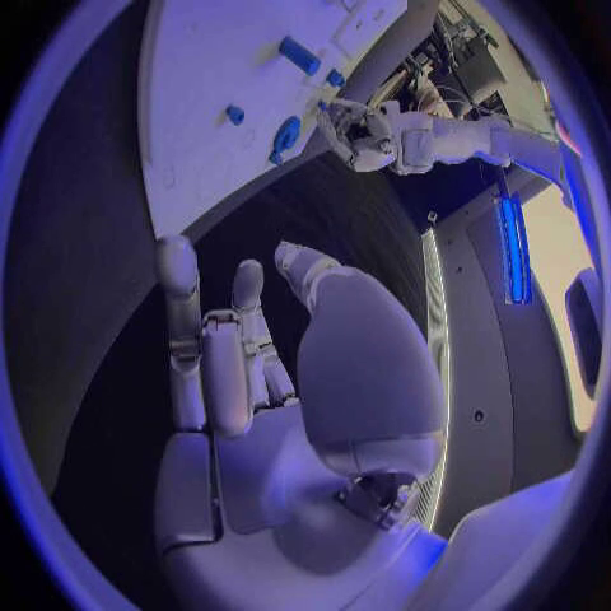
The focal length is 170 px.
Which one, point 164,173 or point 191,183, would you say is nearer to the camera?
point 164,173

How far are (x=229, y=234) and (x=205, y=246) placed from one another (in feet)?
0.187

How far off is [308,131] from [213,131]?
29.1cm

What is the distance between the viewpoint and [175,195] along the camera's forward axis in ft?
0.461

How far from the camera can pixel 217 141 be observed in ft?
0.463

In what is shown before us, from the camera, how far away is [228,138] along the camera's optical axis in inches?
5.95

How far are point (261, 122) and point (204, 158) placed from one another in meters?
0.092

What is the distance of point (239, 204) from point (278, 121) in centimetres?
17.1

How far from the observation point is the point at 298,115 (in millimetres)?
230

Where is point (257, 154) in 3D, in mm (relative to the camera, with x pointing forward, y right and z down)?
(232, -70, -196)

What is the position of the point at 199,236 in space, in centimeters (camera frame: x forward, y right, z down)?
(27.0, -18.5, -10.1)

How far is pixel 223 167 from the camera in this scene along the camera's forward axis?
0.185m

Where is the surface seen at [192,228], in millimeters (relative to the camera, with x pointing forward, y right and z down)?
(247, -184, -105)

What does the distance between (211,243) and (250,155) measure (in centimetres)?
14.9

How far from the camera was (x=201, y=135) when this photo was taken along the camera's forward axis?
0.117 meters

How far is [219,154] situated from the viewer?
0.160 meters

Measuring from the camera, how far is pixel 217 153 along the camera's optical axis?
6.09 inches

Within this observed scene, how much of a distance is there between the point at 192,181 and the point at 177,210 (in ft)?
0.111

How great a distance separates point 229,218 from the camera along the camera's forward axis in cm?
31.9
